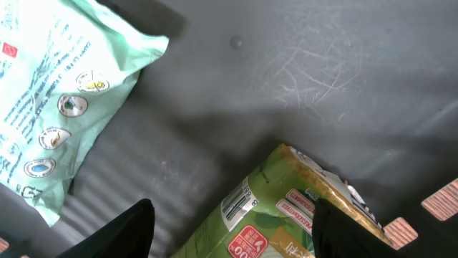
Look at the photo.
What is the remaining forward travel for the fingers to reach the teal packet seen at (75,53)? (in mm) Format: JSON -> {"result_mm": 33}
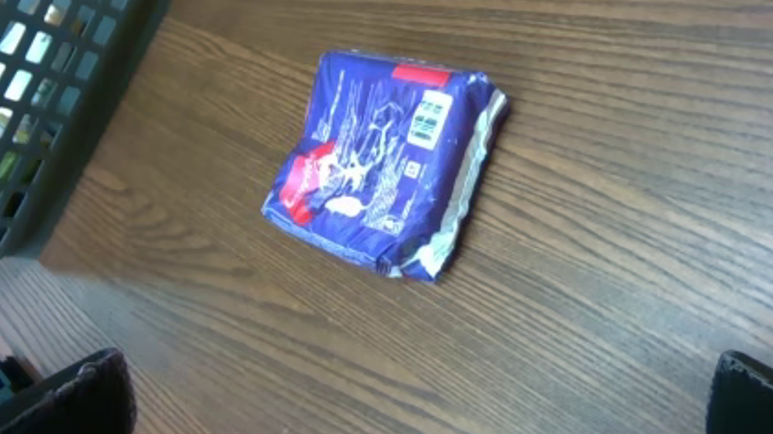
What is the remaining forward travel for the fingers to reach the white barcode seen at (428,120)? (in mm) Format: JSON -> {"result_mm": 255}
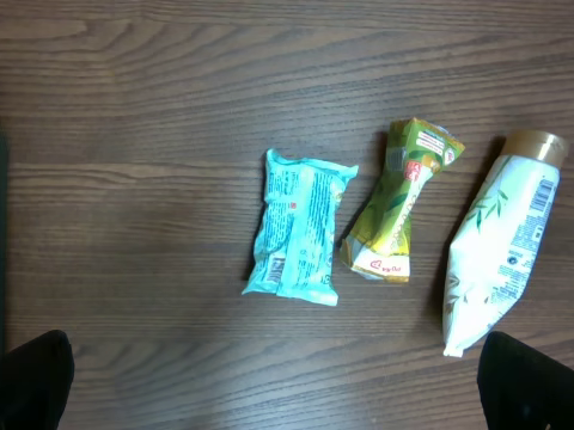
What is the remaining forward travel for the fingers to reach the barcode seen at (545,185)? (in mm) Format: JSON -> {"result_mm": 230}
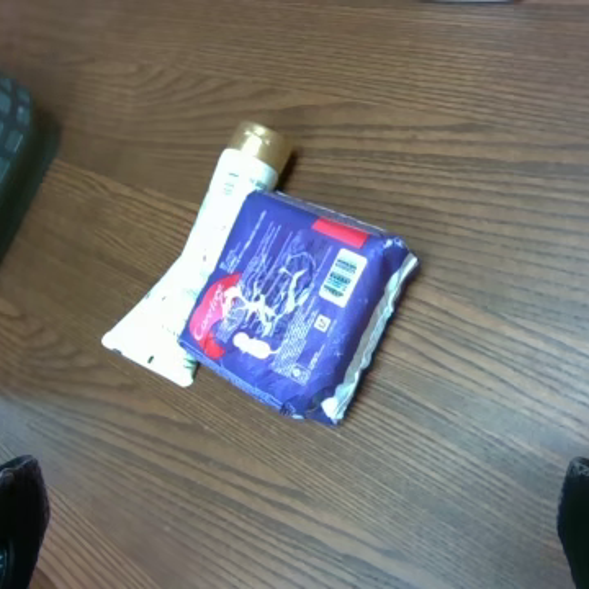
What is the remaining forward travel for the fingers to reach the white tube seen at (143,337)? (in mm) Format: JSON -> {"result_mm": 291}
